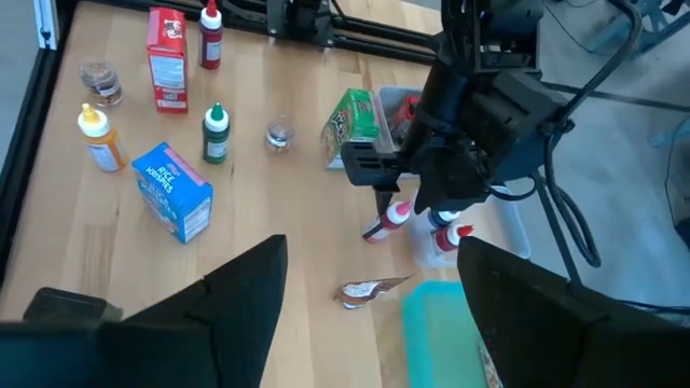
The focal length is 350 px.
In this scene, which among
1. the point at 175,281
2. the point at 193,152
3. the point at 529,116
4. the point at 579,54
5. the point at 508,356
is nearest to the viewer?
the point at 508,356

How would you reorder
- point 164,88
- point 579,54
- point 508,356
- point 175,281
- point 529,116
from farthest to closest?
point 579,54 → point 164,88 → point 175,281 → point 529,116 → point 508,356

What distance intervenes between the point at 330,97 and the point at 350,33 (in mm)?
182

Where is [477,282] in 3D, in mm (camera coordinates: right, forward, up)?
(36, 94, -24)

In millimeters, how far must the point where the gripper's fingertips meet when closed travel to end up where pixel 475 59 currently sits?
230

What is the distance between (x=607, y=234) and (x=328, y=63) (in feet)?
6.993

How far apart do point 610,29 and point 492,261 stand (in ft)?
12.236

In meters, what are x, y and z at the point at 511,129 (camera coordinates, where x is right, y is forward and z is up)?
(0.128, 0.266, 0.047)

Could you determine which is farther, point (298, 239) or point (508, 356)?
point (298, 239)

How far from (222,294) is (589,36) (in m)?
3.876

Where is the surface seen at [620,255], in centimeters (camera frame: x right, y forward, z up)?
(158.5, 198.3, -36.6)

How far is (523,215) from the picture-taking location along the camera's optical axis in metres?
1.854

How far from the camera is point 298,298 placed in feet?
1.544

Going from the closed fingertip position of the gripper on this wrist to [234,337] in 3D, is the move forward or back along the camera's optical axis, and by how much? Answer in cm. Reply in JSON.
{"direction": "back", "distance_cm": 4.1}

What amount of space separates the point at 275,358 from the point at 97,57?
500mm

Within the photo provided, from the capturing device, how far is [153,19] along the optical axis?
425mm

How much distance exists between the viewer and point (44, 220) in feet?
1.342

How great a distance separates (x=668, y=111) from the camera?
2.919m

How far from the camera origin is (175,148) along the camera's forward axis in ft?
1.635

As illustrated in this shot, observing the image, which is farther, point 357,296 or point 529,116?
point 357,296

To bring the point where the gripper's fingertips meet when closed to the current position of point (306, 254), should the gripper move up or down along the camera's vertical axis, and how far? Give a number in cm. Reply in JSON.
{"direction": "down", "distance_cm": 7.1}

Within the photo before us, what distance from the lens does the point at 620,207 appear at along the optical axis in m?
2.170

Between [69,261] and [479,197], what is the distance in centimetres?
45.8

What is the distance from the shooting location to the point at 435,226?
0.519 meters

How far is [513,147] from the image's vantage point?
10.56 inches

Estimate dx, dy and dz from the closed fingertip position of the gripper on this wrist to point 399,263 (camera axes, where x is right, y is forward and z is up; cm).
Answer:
(7.7, 43.5, -9.2)

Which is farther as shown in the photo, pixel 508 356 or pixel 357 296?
pixel 357 296
